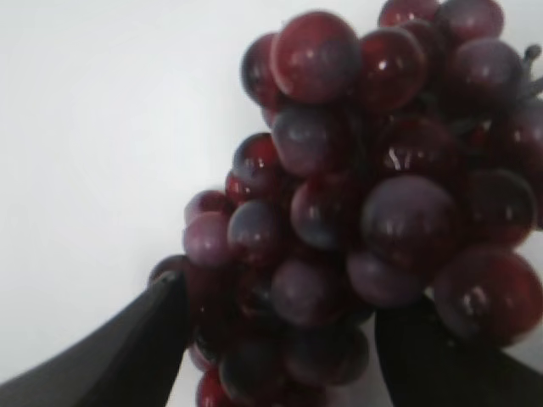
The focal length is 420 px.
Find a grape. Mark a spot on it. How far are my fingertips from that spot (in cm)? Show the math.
Where the fingertips would meet: pixel (281, 312), depth ~ 12.0 cm
Grape: pixel (489, 292), depth ~ 8.0 cm
Forward = object depth - fingertip depth = 8.0 - 12.0 = -4.0 cm
Right of the fingertips ~ 3.9 cm
Down from the fingertips ~ -1.6 cm
Distance = sqrt(forward**2 + right**2 + down**2) = sqrt((-4.0)**2 + 3.9**2 + (-1.6)**2) = 5.8 cm
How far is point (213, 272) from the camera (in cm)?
12.9
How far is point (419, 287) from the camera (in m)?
0.089
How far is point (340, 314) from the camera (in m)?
0.104
